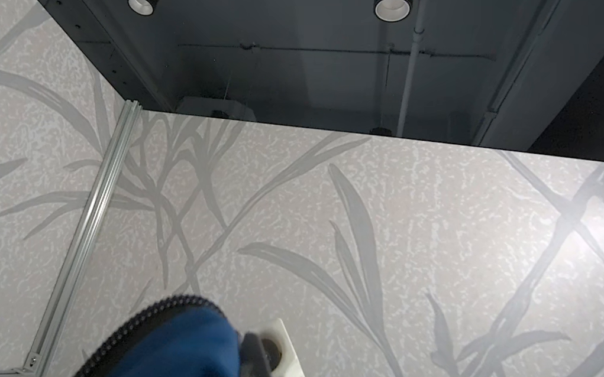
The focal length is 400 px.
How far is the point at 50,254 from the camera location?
0.718 meters

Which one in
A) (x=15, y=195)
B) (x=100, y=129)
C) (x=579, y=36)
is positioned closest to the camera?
(x=15, y=195)

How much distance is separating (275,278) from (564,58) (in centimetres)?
274.7

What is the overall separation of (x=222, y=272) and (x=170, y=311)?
68.6 cm

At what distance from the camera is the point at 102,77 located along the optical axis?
77.1cm

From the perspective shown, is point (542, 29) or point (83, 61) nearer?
point (83, 61)

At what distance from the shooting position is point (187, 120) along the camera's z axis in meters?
0.871

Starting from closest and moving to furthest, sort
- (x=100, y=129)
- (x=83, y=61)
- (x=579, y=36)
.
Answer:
(x=83, y=61) < (x=100, y=129) < (x=579, y=36)

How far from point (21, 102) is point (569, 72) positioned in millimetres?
3188

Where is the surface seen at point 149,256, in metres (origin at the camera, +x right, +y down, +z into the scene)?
(-0.310, 0.128, 0.782)

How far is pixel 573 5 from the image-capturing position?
93.34 inches

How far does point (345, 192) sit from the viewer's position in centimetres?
78.6

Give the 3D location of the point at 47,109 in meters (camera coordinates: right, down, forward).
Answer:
(-0.463, -0.132, 0.643)

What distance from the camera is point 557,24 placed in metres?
2.501

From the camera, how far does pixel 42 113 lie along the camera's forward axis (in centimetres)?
63.3

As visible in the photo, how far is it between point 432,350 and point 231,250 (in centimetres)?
35.7

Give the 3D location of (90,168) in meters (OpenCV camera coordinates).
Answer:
(-0.455, -0.038, 0.792)

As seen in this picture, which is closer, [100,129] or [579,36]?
[100,129]

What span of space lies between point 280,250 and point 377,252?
0.557 ft

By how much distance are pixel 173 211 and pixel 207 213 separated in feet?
0.254

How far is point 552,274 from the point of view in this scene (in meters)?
0.719

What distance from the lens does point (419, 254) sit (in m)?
0.743

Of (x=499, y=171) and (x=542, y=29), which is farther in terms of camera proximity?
(x=542, y=29)
